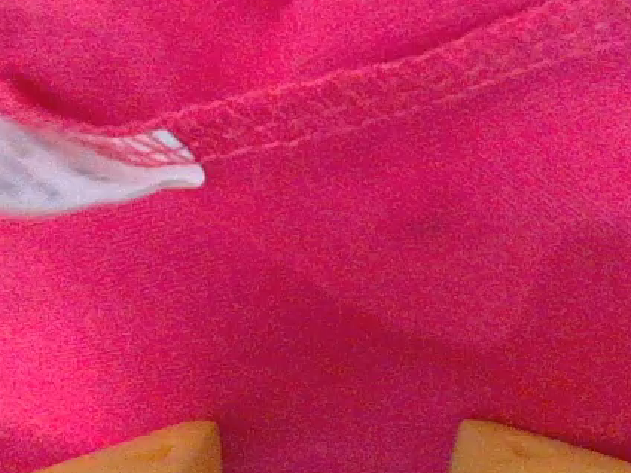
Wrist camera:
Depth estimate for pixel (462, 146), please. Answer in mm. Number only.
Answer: 77
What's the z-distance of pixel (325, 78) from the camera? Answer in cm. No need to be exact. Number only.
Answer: 8
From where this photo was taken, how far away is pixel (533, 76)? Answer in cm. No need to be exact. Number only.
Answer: 7
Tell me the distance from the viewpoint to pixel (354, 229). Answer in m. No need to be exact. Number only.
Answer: 0.08
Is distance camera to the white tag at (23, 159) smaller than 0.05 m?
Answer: nope
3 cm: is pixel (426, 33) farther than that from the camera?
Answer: yep
